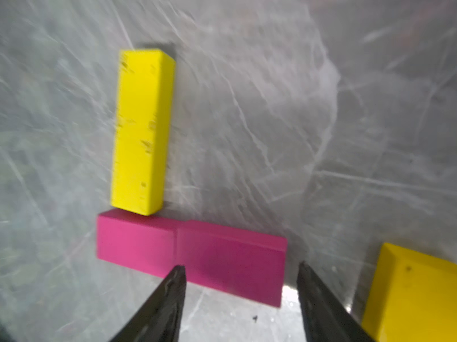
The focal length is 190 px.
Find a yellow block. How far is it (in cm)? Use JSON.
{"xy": [146, 75], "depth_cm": 10.9}
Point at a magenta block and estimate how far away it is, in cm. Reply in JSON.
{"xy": [233, 260], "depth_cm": 9.9}
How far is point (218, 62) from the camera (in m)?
0.11
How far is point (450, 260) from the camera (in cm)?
8.5
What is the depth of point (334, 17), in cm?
9.4
